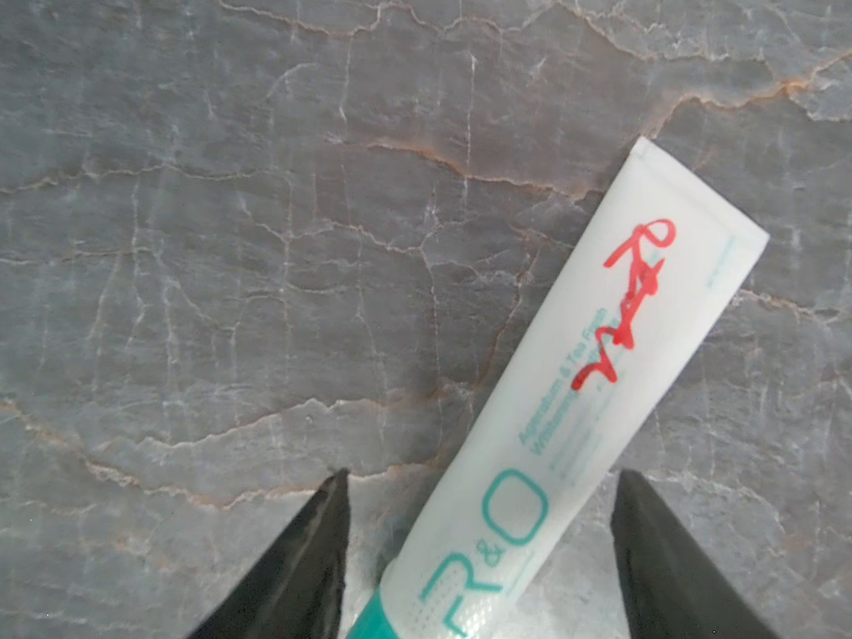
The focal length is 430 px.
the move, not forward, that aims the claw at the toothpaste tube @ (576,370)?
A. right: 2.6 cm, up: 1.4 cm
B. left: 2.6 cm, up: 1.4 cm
A. right: 2.6 cm, up: 1.4 cm
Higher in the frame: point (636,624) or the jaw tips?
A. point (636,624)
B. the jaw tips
B. the jaw tips
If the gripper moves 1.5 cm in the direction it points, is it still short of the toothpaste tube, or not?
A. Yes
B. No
A. Yes
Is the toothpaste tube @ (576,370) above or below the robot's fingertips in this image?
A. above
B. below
A. above
